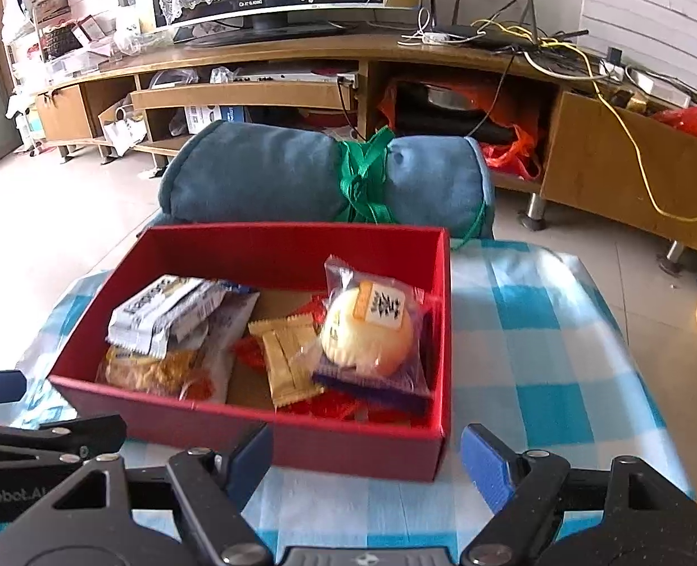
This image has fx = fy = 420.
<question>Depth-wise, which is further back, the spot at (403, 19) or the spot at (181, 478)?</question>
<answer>the spot at (403, 19)</answer>
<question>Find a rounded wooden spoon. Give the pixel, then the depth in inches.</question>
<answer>not in frame</answer>
